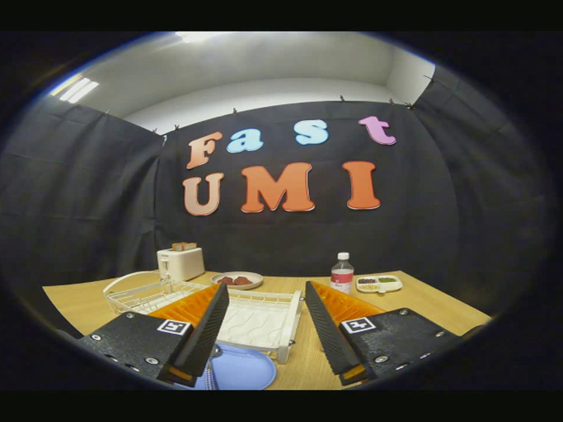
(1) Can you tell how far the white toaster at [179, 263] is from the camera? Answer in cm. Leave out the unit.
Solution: 59.1
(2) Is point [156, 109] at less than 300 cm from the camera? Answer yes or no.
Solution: yes
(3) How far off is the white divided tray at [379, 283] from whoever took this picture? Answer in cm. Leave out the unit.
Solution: 54.5
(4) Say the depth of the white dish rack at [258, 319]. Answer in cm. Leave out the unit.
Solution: 35.4
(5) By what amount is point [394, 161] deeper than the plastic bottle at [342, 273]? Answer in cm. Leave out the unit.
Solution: 29.4
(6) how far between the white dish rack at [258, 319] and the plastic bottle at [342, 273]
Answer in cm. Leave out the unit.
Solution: 24.1
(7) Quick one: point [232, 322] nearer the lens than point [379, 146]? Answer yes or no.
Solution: yes
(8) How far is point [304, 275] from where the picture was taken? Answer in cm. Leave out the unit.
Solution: 75.2
